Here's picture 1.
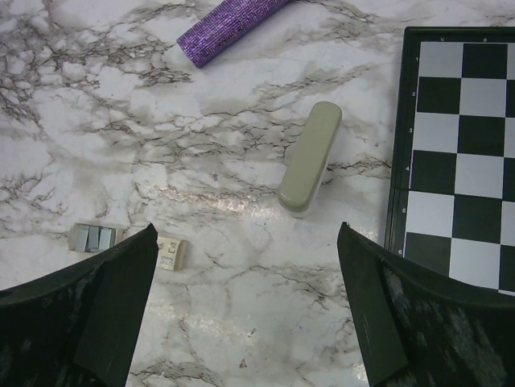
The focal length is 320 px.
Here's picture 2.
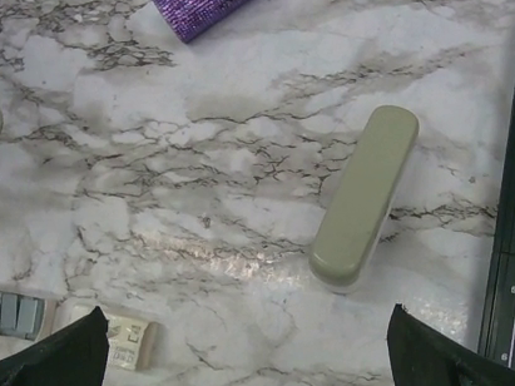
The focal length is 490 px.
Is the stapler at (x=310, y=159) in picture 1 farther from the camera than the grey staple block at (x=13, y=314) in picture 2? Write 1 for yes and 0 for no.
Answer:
0
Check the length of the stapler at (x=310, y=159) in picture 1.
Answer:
roughly 10.5cm
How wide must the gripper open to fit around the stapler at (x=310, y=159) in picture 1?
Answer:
roughly 3.2cm
